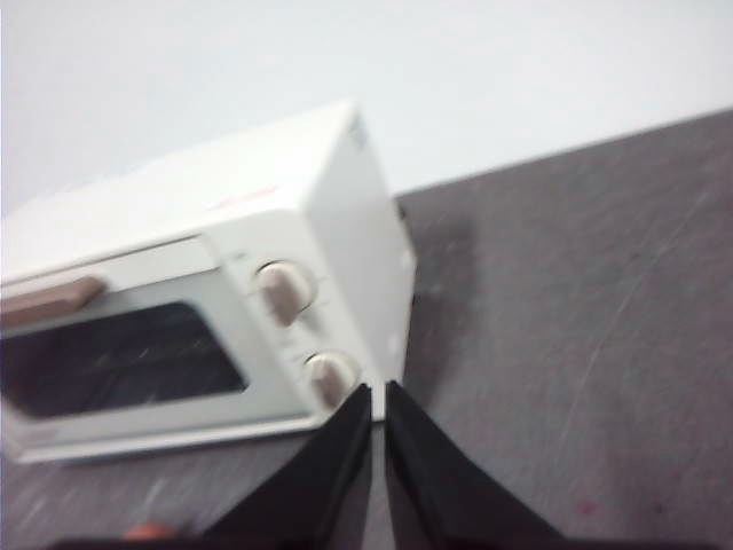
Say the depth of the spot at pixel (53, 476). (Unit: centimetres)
47.4
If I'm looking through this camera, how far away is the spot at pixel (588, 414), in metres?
0.350
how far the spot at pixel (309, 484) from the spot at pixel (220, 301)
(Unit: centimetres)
26.6
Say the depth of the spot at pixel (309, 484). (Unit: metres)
0.077
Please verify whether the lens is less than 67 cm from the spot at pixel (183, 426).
yes
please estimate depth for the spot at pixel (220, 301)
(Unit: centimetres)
32.7
